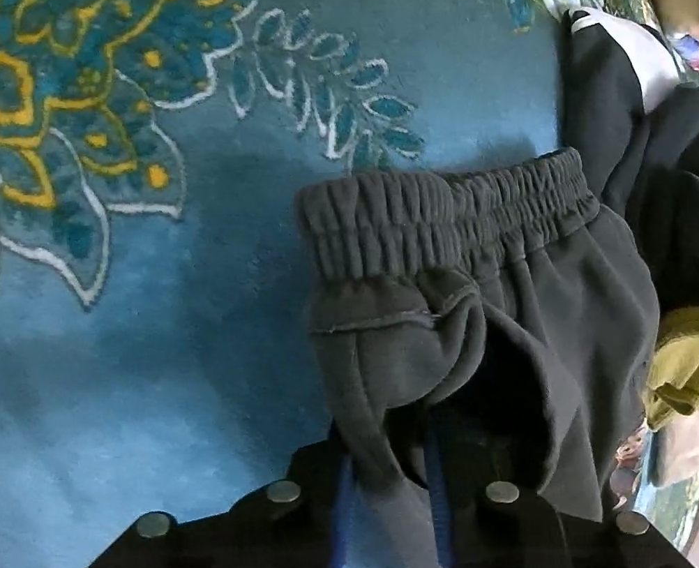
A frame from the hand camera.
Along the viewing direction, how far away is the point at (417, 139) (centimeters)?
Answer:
About 19.8 centimeters from the camera.
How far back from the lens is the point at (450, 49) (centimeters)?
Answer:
It's about 21.4 centimeters away.
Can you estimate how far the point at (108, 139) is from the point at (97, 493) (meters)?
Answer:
The distance is about 0.117 meters.
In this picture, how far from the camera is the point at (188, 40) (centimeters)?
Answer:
It's roughly 13.0 centimeters from the lens.
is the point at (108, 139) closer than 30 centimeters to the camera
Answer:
yes
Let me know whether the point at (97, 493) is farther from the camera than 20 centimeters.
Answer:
no
